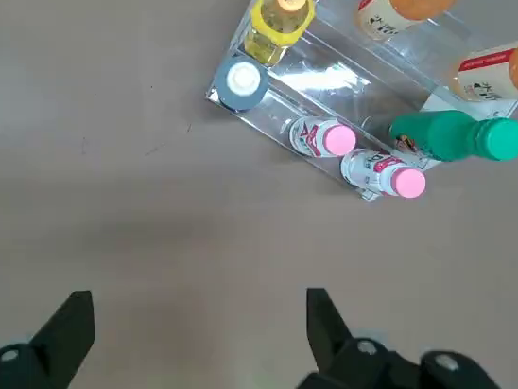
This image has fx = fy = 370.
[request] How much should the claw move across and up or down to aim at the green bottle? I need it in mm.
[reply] Right 277 millimeters / up 55 millimeters
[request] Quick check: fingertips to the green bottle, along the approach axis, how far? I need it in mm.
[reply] 284 millimeters
